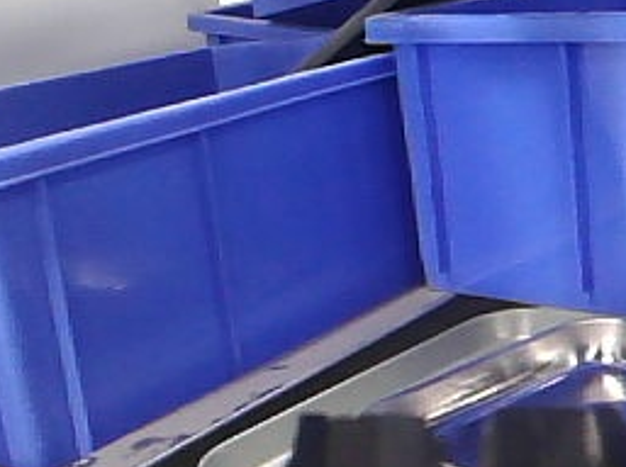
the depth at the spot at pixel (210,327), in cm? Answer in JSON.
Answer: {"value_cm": 67.7}
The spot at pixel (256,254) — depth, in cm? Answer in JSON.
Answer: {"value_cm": 69.0}
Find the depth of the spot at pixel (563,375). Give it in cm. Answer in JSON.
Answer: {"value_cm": 62.3}
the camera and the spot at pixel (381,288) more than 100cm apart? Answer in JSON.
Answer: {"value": false}
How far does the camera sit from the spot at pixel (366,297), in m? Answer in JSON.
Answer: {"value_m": 0.742}
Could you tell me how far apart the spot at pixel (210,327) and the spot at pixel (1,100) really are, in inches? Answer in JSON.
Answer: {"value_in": 13.1}
